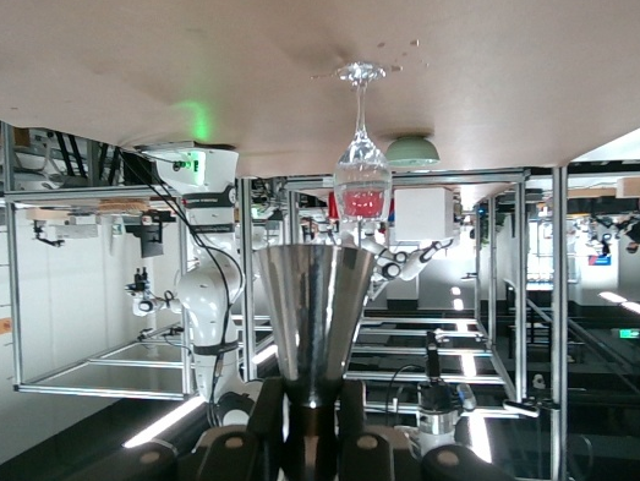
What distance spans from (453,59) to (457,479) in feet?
1.834

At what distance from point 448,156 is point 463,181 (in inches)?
39.11

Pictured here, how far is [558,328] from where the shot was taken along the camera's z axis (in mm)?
1600

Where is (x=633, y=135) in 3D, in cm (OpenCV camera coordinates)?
(78.7, -26.5, 114.9)

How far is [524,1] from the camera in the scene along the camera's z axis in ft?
1.388

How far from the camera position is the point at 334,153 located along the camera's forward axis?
1315mm

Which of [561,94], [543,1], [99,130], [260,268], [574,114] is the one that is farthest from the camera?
[99,130]

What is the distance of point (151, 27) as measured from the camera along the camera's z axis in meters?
0.471

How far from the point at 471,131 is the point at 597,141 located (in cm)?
39.2

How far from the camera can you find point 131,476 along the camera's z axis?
0.342 feet

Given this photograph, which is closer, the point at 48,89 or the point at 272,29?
the point at 272,29

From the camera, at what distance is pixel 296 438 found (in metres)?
0.140

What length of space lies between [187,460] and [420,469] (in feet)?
0.189

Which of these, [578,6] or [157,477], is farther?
[578,6]

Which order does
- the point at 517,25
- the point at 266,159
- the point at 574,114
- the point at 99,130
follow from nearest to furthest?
the point at 517,25 < the point at 574,114 < the point at 99,130 < the point at 266,159

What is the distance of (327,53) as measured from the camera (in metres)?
0.548

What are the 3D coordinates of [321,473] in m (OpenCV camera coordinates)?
(0.000, 0.067, 0.136)

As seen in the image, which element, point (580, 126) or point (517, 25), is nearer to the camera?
point (517, 25)

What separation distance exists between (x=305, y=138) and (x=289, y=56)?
1.750 ft

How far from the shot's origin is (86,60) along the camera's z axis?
0.562m

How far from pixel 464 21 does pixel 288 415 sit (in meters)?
0.445

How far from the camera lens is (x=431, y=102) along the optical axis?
0.776 metres

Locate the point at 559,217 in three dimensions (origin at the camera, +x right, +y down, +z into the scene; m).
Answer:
(0.843, -0.082, 1.625)
